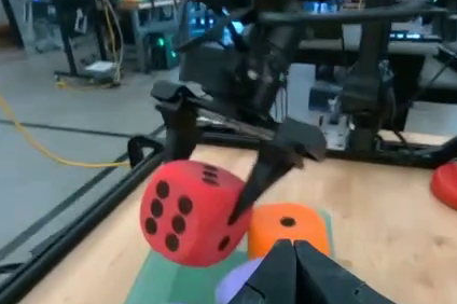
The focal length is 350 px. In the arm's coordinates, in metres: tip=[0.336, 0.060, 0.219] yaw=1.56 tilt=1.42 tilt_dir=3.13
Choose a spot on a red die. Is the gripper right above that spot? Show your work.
Red die: at (193, 189)
Going straight down, the gripper lands: below the image
Gap right in the image ≈ -0.066 m
Gap up in the image ≈ 0.181 m
Image right, in the arm's axes = (cos(yaw), sin(yaw)) = (cos(1.56), sin(1.56)) = (0.011, 1.000)
Image up, in the arm's axes = (-sin(yaw), cos(yaw)) = (-1.000, 0.011)
Move = gap right * image right + gap up * image up = -0.066 * (0.011, 1.000) + 0.181 * (-1.000, 0.011) = (-0.182, -0.064) m
New position = tip + move = (0.336, 0.060) + (-0.182, -0.064) = (0.154, -0.004) m
Length of the move = sqrt((-0.182)^2 + (-0.064)^2) = 0.193 m
Lined up (within 0.02 m)? 0.193 >= 0.02, so no
